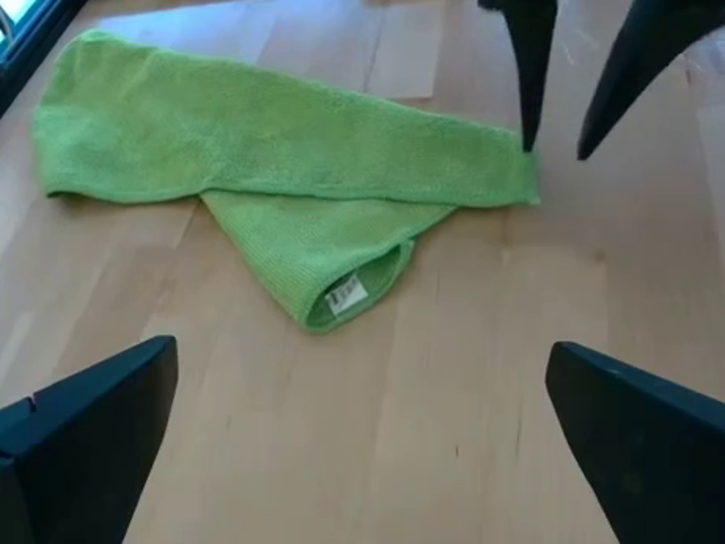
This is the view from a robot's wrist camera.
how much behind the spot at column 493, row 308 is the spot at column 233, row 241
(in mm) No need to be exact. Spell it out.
Forty-eight millimetres
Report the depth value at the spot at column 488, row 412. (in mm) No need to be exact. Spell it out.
Two hundred twenty-three millimetres
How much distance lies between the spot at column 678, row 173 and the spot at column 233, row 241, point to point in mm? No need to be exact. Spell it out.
Two hundred thirty-nine millimetres
